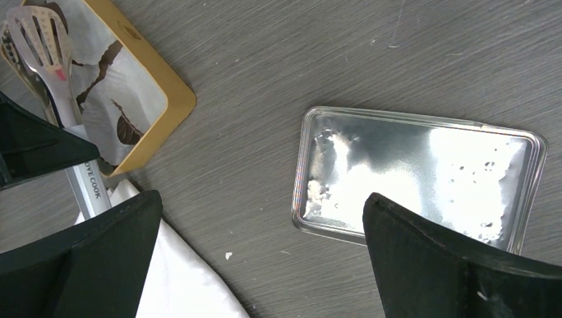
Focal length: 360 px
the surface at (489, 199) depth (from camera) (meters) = 0.305
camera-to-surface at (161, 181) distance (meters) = 0.392
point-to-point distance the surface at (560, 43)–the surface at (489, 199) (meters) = 0.130
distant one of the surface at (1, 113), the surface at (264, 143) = surface at (264, 143)
